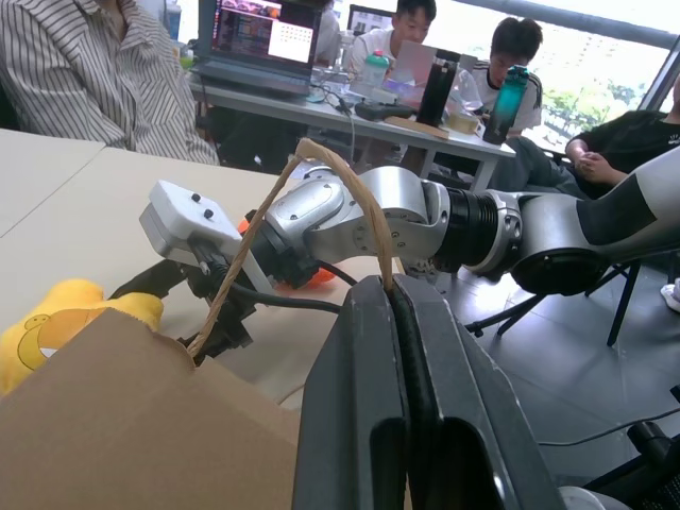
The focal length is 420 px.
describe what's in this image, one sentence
A gripper holds the handle of a brown paper bag at a pale table, with a second robot arm and a yellow plush toy nearby and people sitting at a desk with laptops and bottles in the background.

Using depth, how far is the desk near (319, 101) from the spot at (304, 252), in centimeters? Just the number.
92.9

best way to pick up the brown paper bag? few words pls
Lift it by its twisted handle

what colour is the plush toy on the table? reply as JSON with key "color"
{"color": "yellow"}

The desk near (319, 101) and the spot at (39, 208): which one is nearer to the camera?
spot at (39, 208)

